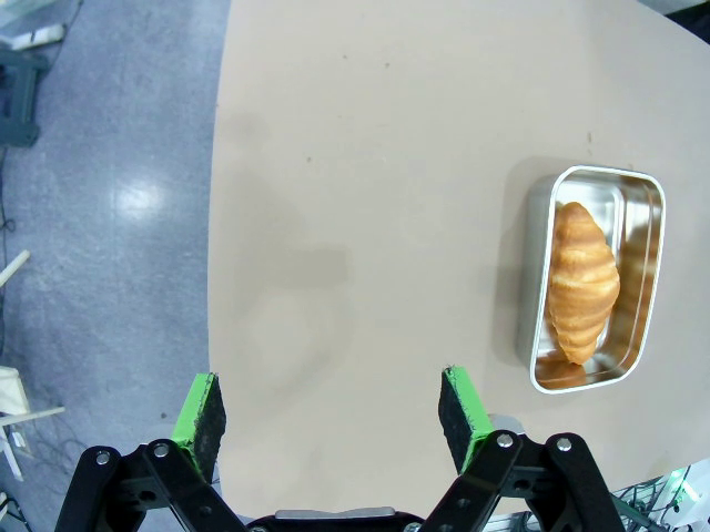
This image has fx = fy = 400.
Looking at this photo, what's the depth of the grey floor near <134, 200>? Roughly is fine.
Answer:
110 centimetres
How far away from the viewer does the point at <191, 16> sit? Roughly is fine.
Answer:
97 centimetres
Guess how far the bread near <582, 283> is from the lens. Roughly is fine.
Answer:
29 centimetres
